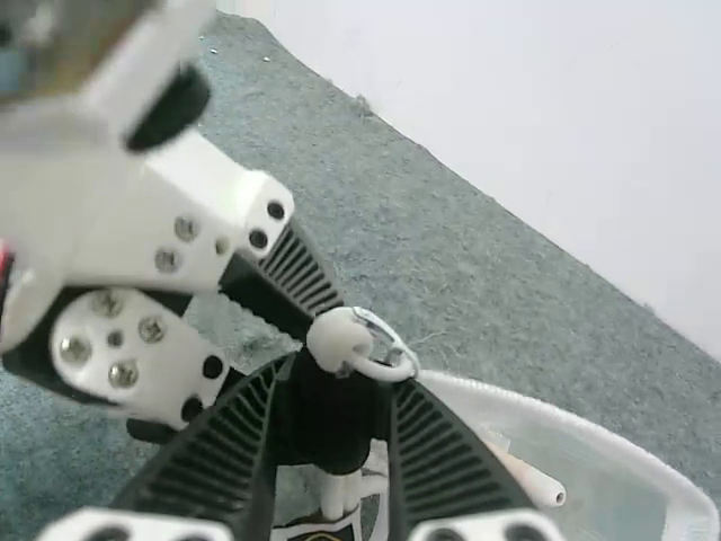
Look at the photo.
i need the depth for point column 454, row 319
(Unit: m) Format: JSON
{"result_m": 0.455}
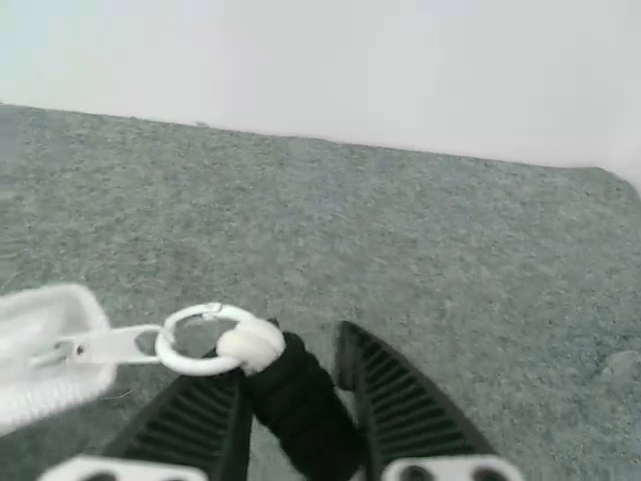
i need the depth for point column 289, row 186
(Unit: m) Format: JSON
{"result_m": 0.493}
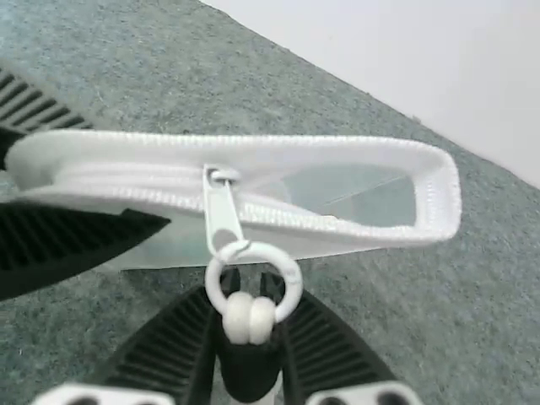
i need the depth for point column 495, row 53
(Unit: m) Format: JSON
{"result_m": 0.454}
